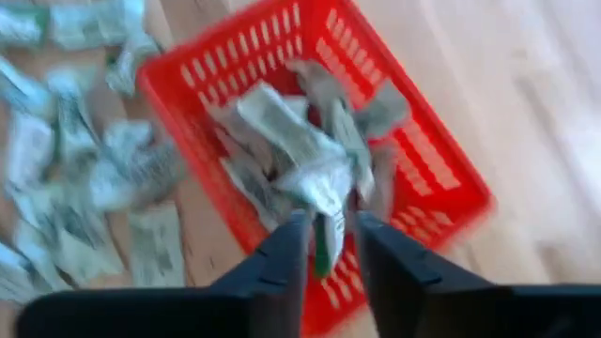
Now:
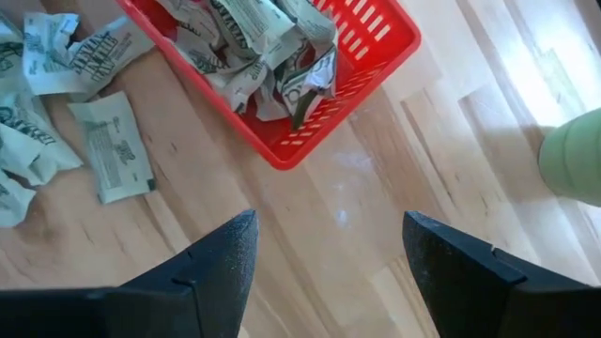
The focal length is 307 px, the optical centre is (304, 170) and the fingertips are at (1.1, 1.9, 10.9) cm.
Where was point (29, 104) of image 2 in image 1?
[92, 210]
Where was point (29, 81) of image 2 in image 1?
[94, 190]
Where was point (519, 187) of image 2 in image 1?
out of view
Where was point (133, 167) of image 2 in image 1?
[168, 278]
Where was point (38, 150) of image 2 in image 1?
[88, 252]
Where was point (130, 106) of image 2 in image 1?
[179, 218]
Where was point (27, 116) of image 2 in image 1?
[88, 218]
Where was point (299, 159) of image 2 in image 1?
[333, 329]
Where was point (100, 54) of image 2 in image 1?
[160, 168]
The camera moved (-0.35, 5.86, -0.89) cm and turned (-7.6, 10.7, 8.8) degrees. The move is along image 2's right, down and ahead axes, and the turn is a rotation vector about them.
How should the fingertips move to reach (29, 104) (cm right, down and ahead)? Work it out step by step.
Match in image 1: (92, 210)
Lens distortion: small
Without the rotation = (92, 210) rotated by (7.6, -10.7, -8.8) degrees = (6, 214)
Disparity in y = 214 - 104 = 110 px
Pixels from centre = 214 - 170 = 44 px
Depth = (focal length * move down - pixels from centre * move ahead) / disparity = (307 * 5.86 - 44 * (-0.89)) / 110 = (1799.02 - (-39.16)) / 110 = 1838.18 / 110 = 16.7 cm
Right of the camera: about -15.2 cm
Down from the camera: about -3.6 cm
Offset = (right, down, depth) - fingertips = (-15.2, -3.6, 16.7) - (1.1, 1.9, 10.9) = (-16.3, -5.5, 5.8) cm
Is that point where the fingertips would close? no
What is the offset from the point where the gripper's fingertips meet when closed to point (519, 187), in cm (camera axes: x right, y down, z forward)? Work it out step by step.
Match in image 1: out of view, so can't triangulate
Depth by eye: about 25.2 cm
Right of the camera: about 17.9 cm
Down from the camera: about 1.4 cm
Offset = (right, down, depth) - fingertips = (17.9, 1.4, 25.2) - (1.1, 1.9, 10.9) = (16.8, -0.5, 14.3) cm
Is that point where the fingertips would close? no
